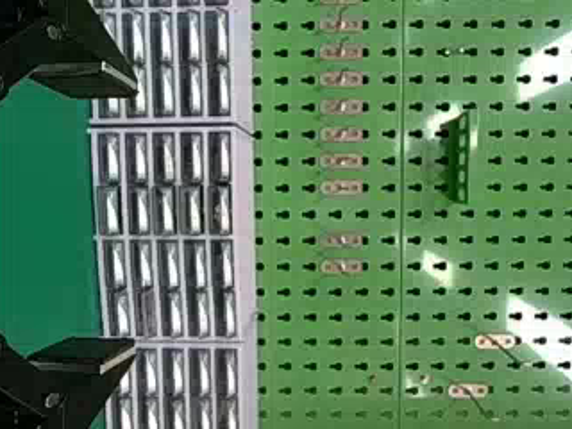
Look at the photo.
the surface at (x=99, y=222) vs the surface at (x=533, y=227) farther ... the surface at (x=533, y=227)
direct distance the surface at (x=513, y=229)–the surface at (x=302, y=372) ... 48.9 cm
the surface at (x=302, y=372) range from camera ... 75.0 cm
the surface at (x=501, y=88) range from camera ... 68.1 cm
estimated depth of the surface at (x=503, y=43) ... 67.6 cm
